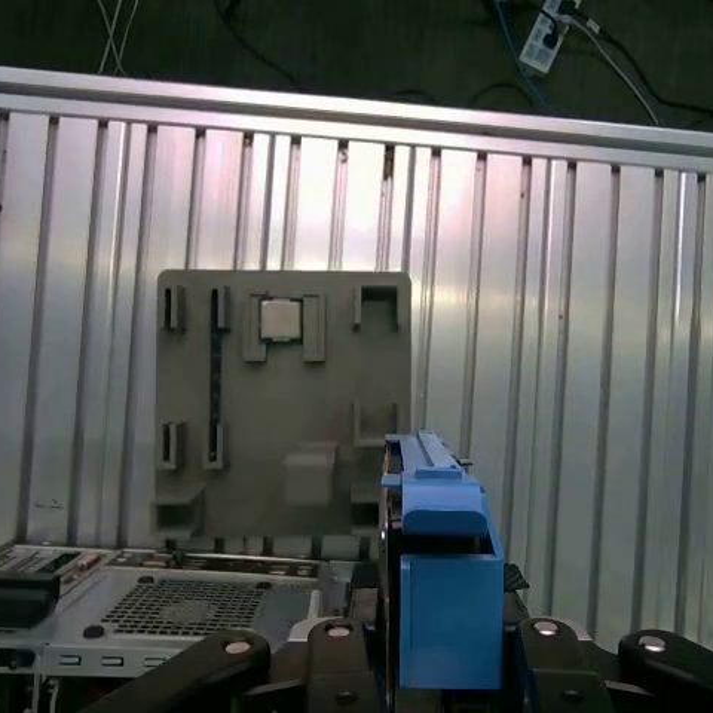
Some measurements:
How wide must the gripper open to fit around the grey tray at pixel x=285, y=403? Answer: Roughly 0.206 meters
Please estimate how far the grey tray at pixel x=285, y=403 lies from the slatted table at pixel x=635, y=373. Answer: Roughly 0.302 meters
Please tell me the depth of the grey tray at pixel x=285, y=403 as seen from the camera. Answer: Roughly 0.485 meters
